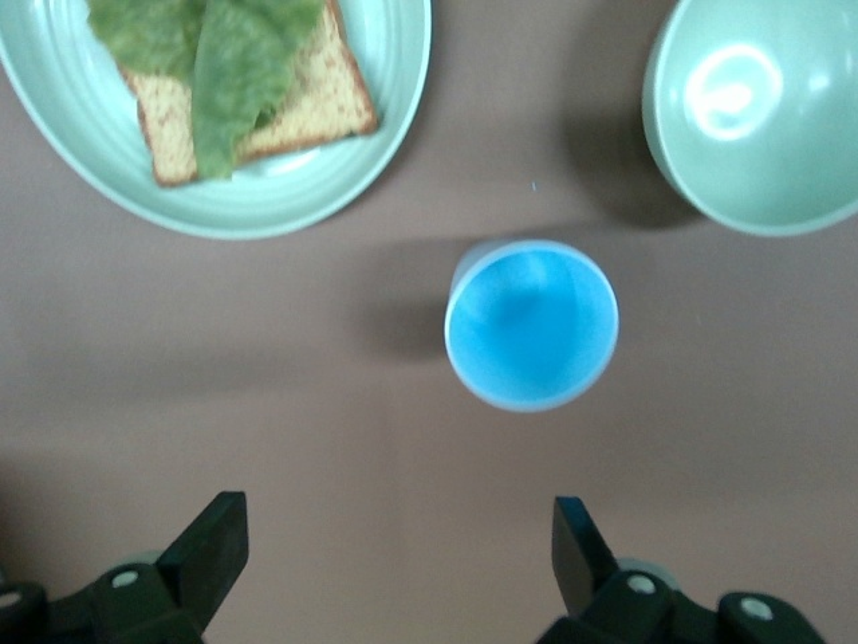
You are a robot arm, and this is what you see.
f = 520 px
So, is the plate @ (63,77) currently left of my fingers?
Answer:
Yes
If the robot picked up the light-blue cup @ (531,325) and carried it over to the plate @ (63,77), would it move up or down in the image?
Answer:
Up
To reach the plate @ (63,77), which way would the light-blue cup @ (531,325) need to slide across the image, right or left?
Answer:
Left
